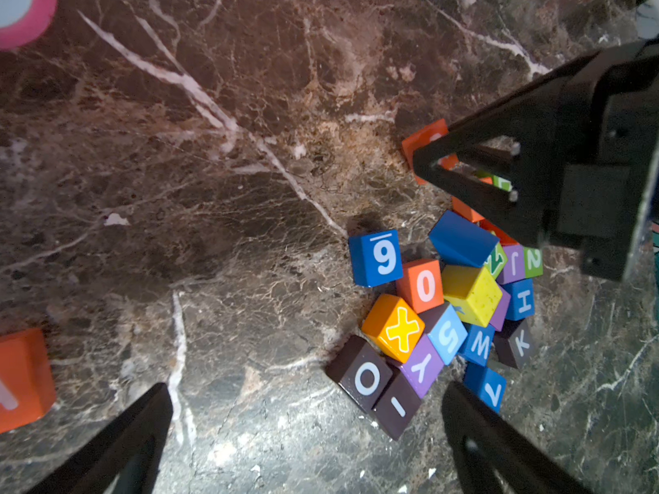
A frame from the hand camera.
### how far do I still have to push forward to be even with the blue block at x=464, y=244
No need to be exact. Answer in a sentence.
Along the tool axis, the blue block at x=464, y=244 sits beyond the tool tip by 5in.

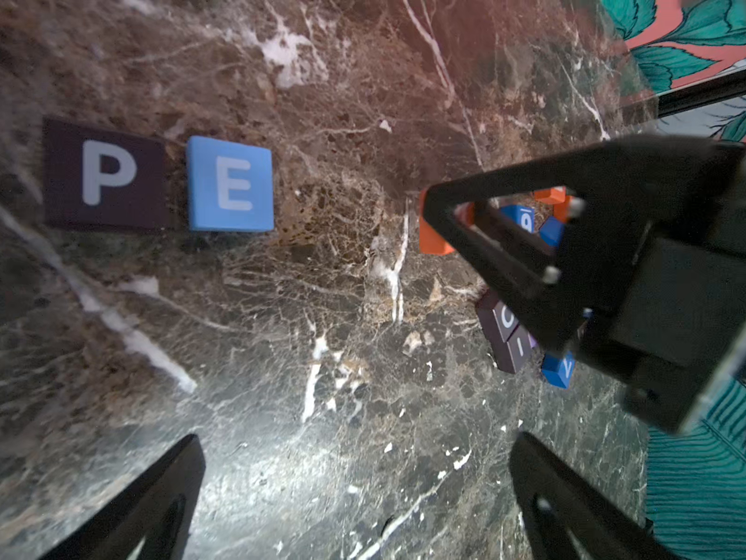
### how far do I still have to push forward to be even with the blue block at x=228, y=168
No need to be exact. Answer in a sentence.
Along the tool axis, the blue block at x=228, y=168 sits beyond the tool tip by 2in.

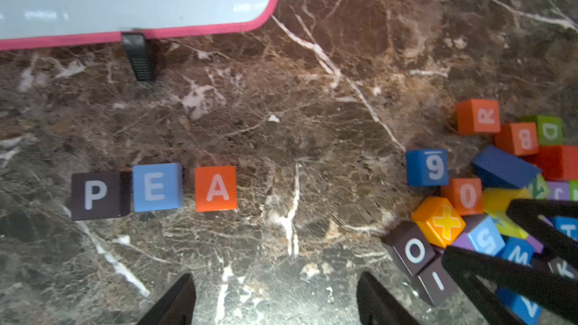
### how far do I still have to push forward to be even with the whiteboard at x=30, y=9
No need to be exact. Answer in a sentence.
Along the tool axis, the whiteboard at x=30, y=9 sits beyond the tool tip by 4in.

